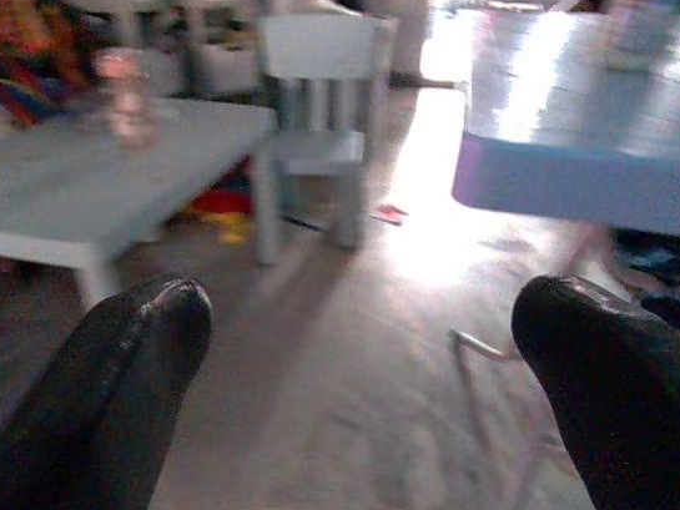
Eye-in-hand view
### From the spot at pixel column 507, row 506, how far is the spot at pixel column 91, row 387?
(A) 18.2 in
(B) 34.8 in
(B)

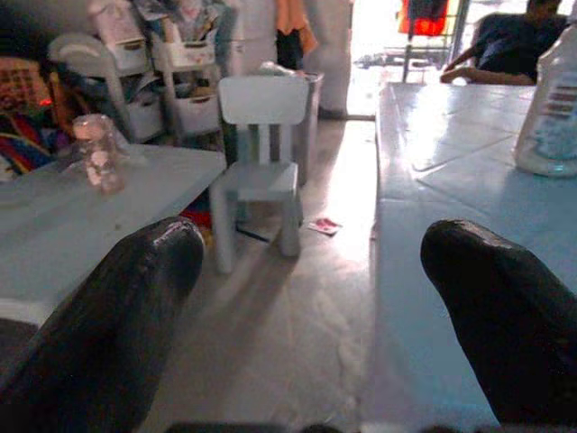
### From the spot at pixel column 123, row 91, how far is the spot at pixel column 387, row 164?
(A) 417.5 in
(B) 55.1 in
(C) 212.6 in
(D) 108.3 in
(B)

